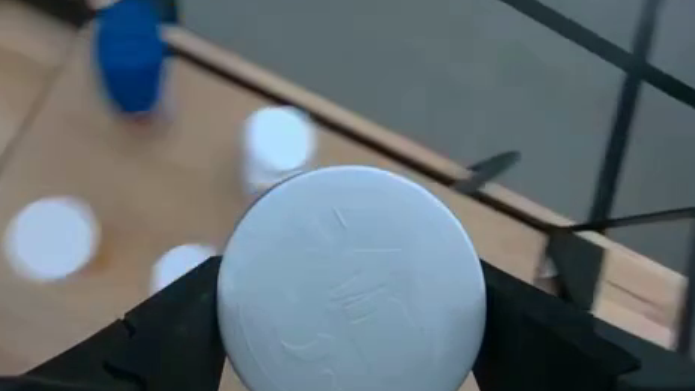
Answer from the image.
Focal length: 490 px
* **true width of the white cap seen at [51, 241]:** 50 mm
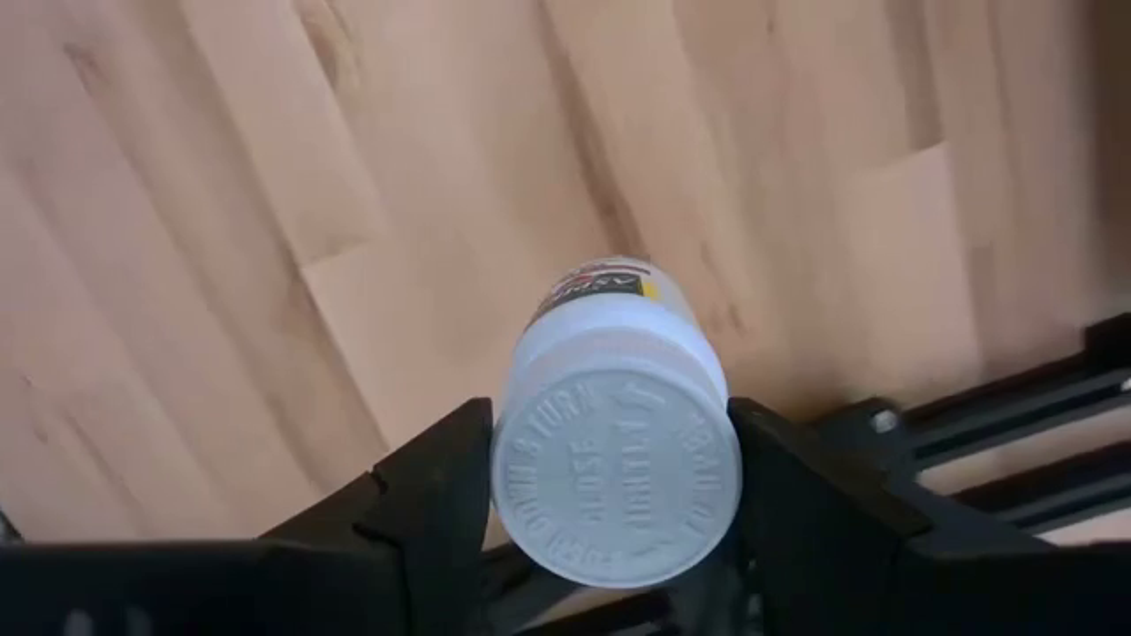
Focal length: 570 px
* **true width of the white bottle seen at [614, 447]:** 37 mm
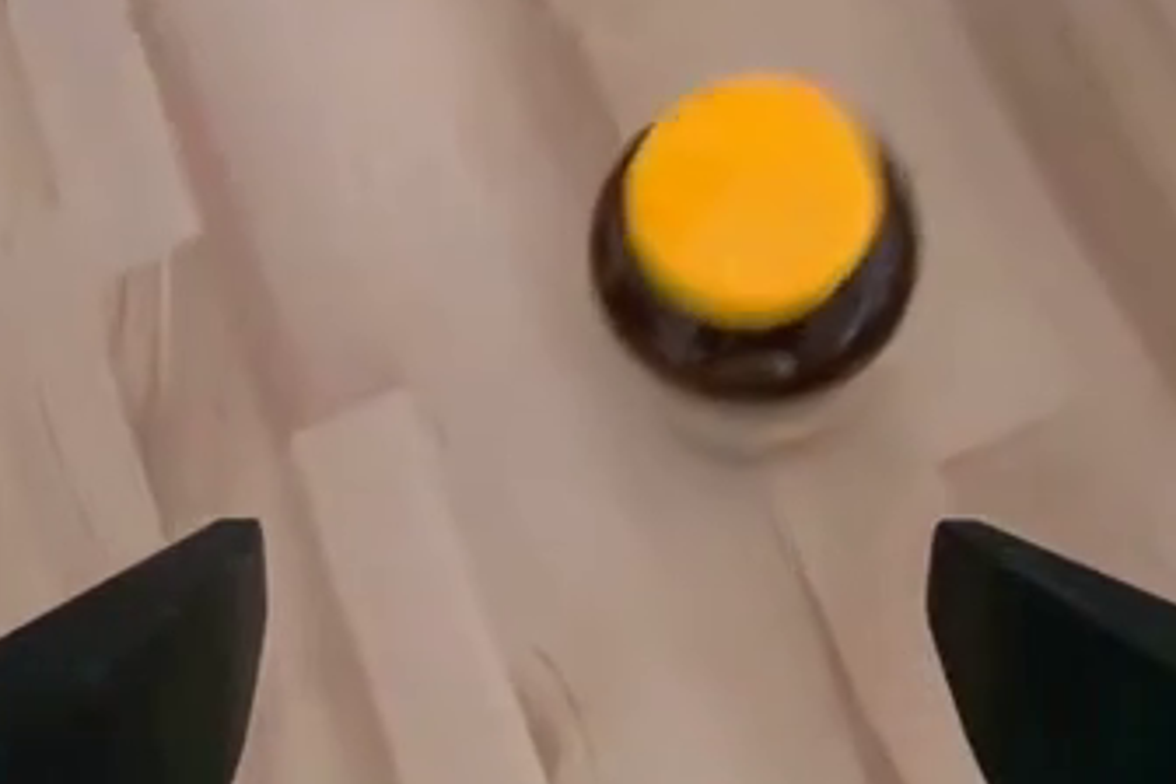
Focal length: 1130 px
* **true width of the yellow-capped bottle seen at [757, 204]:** 69 mm
